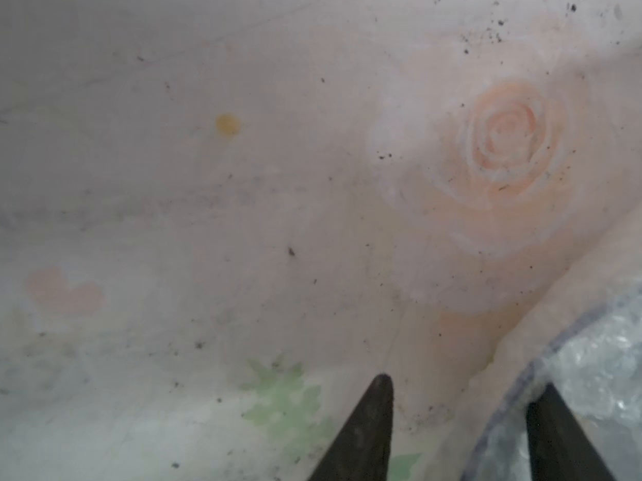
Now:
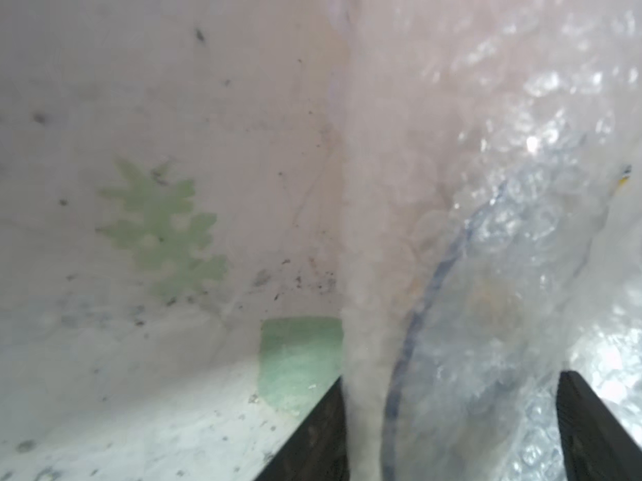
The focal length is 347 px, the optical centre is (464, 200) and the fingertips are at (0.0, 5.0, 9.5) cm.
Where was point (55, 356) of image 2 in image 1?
out of view
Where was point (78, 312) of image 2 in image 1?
[237, 477]
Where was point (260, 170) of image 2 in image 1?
[348, 342]
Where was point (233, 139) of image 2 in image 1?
[325, 324]
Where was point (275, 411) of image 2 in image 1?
out of view
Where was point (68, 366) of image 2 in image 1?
out of view
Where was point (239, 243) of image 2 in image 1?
[340, 404]
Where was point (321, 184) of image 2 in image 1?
[397, 342]
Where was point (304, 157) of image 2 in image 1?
[381, 323]
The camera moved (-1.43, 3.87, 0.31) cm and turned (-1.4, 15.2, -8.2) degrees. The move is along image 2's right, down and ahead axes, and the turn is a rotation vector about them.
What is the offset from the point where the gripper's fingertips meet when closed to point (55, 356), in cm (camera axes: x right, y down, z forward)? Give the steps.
Same point in image 1: out of view, so can't triangulate
Depth by eye ≈ 7.8 cm
Right of the camera ≈ -9.2 cm
Down from the camera ≈ 3.3 cm
From the fingertips = (right, down, depth) − fingertips = (-9.2, 3.3, 7.8) − (0.0, 5.0, 9.5) = (-9.2, -1.7, -1.7) cm
Would closing now pinch that exact spot? no
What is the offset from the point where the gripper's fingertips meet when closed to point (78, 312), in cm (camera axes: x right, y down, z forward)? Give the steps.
Same point in image 1: (237, 477)
Lens distortion: small, but non-square pixels can throw off triangulation
Depth by eye ≈ 7.8 cm
Right of the camera ≈ -8.8 cm
Down from the camera ≈ 2.4 cm
From the fingertips = (right, down, depth) − fingertips = (-8.8, 2.4, 7.8) − (0.0, 5.0, 9.5) = (-8.8, -2.6, -1.7) cm
Would closing now pinch that exact spot? no
